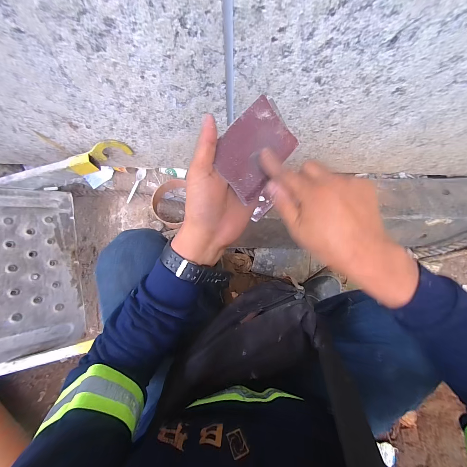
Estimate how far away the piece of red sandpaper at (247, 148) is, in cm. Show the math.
Edge pixels: (278, 109), (219, 174)
Actual size across the view ≈ 10.5 cm
Size in the image = √((278 - 219)² + (174 - 109)²) = 88 px
Focal length ≈ 230 px
Distance = focal length · actual size / size in the image = 230 · 10.5 / 88 = 27.4 cm
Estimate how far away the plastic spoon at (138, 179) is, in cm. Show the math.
Edge pixels: (140, 167), (128, 203)
Actual size across the view ≈ 13.7 cm
Size in the image = √((140 - 128)² + (203 - 167)²) = 38 px
Distance = focal length · actual size / size in the image = 230 · 13.7 / 38 = 82.9 cm
